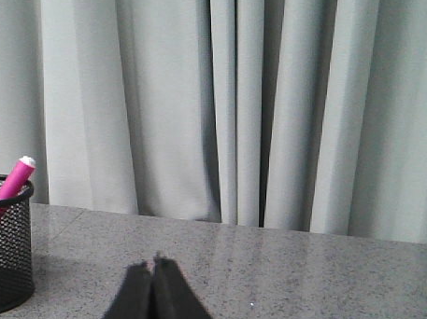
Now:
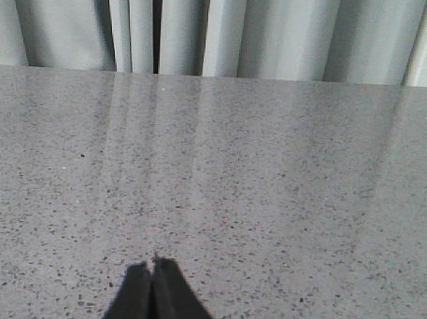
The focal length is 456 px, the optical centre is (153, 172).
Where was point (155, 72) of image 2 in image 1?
[261, 225]
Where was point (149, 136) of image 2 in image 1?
[261, 313]
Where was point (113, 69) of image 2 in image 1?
[218, 220]
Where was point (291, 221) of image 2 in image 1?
out of view
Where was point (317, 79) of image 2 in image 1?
out of view
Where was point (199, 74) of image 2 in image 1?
[307, 229]
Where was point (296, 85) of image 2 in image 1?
[418, 250]
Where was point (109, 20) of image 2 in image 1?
[217, 175]
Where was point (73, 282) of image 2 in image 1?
out of view
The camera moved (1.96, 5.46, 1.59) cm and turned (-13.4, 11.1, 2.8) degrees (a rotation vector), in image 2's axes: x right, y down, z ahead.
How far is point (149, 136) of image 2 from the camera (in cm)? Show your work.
Match in image 1: (261, 313)
Lens distortion: small
With the camera's turn undone = (261, 313) rotated by (13.4, -11.1, -2.8) degrees = (172, 197)
Parallax in y = 197 - 136 = 61 px
Pixels from centre = 197 - 172 = 25 px
Depth = (focal length * move down - pixels from centre * move ahead) / parallax = (456 * 5.46 - 25 * 1.59) / 61 = (2489.76 - 39.75) / 61 = 2450.01 / 61 = 40.2 cm
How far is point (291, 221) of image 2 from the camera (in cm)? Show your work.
Match in image 1: out of view, so can't triangulate
Depth by eye: about 29.3 cm
